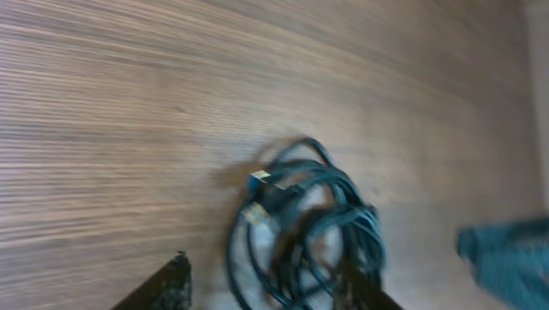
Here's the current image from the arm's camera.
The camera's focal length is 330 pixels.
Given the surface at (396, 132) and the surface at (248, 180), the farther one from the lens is the surface at (396, 132).
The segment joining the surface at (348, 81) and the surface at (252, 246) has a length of 7 inches.
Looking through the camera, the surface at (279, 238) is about 10 inches away.
